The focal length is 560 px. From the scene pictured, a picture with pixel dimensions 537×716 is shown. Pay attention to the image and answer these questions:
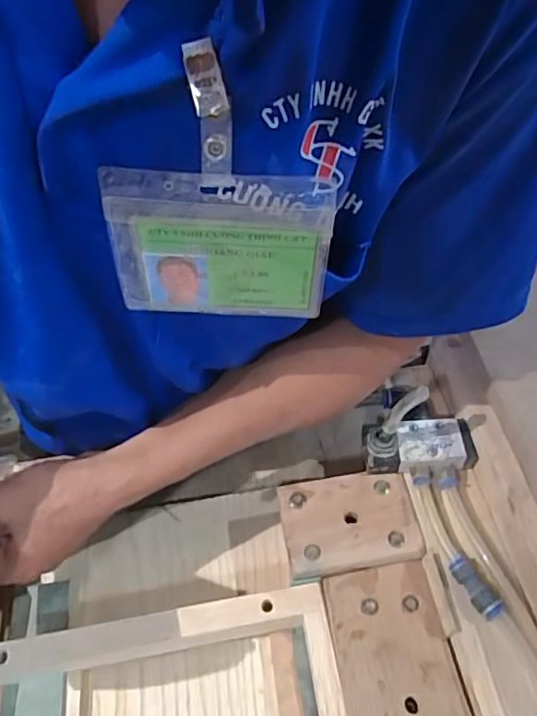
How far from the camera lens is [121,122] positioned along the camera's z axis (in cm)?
21.5

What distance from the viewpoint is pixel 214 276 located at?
275 mm

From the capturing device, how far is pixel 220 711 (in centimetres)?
41.8

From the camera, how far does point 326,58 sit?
0.212 m

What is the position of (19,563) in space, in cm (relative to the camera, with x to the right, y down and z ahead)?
(-17.0, 14.0, 38.5)

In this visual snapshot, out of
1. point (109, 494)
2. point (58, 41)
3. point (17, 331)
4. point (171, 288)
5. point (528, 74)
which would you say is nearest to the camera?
point (58, 41)

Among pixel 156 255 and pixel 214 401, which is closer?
pixel 156 255

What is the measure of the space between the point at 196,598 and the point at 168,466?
0.468 feet

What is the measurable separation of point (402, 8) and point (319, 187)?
72mm

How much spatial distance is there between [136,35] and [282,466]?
424 mm

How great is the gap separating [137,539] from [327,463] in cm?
18.9

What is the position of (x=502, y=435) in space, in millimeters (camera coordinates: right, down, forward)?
(167, 56, 401)

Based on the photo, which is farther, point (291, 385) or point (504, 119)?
point (291, 385)

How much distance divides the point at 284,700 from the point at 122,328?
0.301 metres

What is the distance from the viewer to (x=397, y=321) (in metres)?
0.350

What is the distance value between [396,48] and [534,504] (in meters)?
0.294

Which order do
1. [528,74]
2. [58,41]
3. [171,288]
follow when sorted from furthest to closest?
[171,288]
[528,74]
[58,41]

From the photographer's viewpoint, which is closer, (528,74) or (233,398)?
(528,74)

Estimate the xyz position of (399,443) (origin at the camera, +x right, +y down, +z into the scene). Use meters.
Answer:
(0.100, 0.066, 0.432)

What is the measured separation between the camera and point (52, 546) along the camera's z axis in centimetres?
38.9

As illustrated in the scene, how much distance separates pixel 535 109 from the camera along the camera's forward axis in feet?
0.816

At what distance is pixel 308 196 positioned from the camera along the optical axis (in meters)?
0.245

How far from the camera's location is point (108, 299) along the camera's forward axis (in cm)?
29.0
